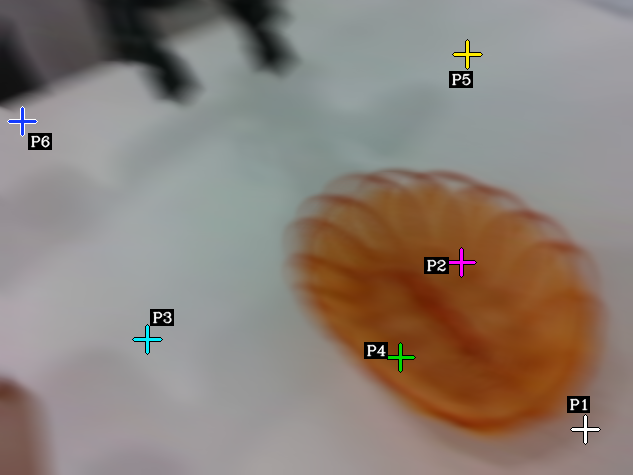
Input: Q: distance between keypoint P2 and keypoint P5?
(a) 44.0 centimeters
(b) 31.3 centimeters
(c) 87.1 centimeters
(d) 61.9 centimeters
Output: b
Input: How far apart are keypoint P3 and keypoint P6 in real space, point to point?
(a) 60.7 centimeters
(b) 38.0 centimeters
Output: b
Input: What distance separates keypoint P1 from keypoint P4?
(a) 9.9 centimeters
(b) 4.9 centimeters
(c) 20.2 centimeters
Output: a
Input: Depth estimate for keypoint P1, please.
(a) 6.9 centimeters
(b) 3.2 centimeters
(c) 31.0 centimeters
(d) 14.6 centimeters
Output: c
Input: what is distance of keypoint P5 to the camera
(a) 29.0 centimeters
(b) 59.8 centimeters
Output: b
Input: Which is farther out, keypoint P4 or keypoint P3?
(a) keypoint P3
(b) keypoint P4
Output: a
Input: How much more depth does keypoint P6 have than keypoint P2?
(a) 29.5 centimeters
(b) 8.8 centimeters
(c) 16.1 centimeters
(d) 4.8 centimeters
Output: a
